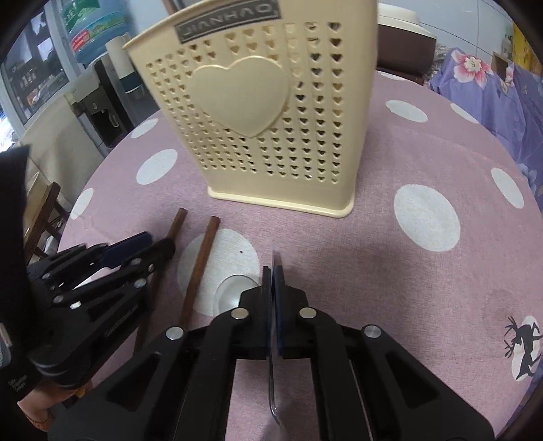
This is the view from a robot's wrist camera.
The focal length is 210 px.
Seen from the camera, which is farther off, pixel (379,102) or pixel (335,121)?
Probably pixel (379,102).
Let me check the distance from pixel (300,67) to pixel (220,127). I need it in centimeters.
That's roughly 6.6 cm.
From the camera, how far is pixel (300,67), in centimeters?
Around 7.3 cm.
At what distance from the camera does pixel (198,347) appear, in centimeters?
6.5 cm from the camera.
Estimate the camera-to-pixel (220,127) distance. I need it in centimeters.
The camera is 12.0 cm from pixel (220,127).
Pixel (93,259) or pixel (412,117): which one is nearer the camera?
Pixel (93,259).
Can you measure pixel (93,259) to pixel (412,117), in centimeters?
40.6 cm or so.
